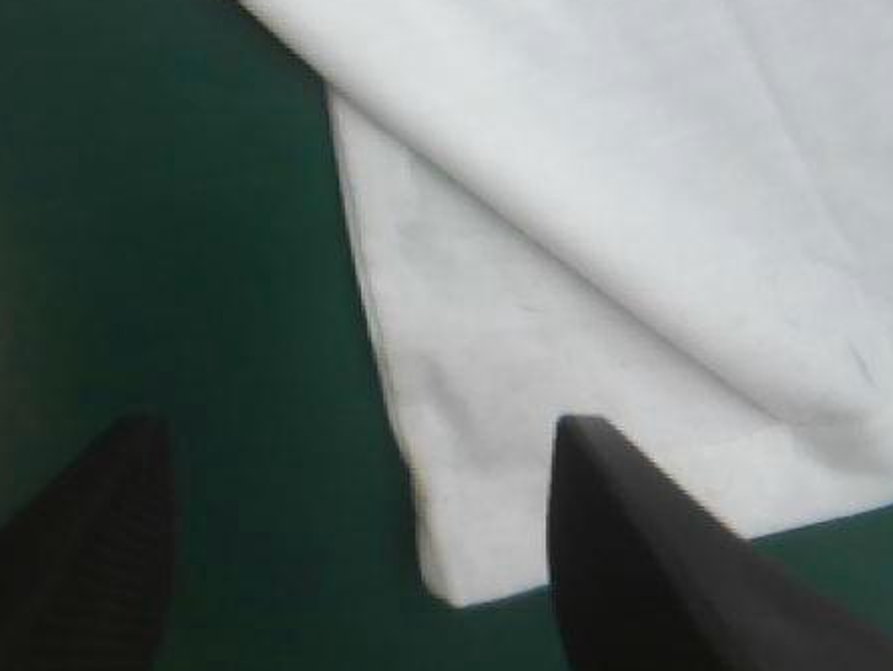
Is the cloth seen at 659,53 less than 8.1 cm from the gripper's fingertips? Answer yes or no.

no

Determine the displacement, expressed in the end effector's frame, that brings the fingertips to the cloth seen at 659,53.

right 5.9 cm, up 3.4 cm, forward 9.7 cm

